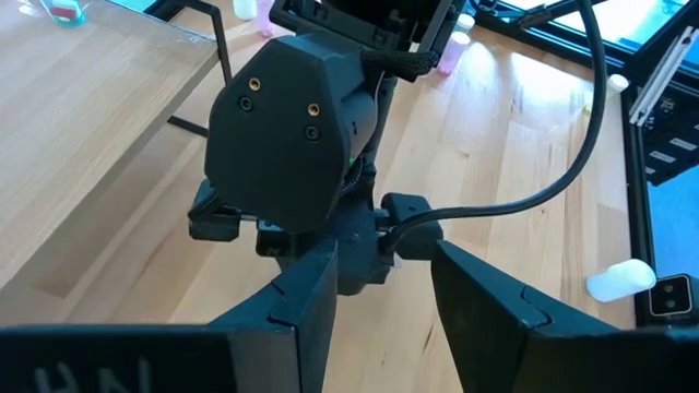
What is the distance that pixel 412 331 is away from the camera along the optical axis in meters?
0.36

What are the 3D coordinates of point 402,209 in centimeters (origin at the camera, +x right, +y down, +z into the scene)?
(3.7, 0.7, 26.0)

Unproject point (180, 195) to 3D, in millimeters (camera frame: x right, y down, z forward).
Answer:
(-191, -4, 391)

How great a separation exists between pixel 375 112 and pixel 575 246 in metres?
0.40

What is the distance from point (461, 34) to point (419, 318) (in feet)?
1.36

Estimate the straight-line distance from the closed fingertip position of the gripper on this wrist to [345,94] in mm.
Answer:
68

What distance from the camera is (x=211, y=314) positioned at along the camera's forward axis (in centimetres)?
33.7

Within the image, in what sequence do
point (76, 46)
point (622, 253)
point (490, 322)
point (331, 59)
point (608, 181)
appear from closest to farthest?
point (490, 322)
point (331, 59)
point (76, 46)
point (622, 253)
point (608, 181)

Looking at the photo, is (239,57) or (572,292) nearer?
(572,292)

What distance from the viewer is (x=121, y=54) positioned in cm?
28.4

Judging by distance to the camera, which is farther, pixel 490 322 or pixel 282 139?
pixel 282 139

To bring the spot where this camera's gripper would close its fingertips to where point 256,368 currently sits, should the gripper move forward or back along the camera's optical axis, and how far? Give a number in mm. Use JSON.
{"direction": "back", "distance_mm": 66}

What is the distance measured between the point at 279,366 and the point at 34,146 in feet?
0.91

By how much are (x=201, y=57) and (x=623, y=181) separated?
579 millimetres

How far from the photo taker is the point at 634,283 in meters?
0.37

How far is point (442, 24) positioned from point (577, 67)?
0.62 metres

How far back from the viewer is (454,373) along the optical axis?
13.66 inches

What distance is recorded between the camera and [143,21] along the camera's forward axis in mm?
304

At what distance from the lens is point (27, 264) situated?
0.655 ft

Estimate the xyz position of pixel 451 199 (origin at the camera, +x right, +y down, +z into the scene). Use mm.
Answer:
(125, -1, 448)

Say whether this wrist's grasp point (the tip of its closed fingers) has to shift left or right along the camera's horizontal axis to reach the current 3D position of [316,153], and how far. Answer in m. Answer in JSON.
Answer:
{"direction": "left", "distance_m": 0.024}

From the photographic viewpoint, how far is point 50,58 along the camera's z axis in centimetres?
27.0

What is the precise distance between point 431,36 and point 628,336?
15.3 centimetres

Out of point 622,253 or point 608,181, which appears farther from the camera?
point 608,181

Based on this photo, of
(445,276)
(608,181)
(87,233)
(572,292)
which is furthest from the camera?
(608,181)

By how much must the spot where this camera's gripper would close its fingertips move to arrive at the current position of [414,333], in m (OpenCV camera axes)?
(0.053, 0.117, 0.250)

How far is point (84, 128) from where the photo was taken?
0.807 ft
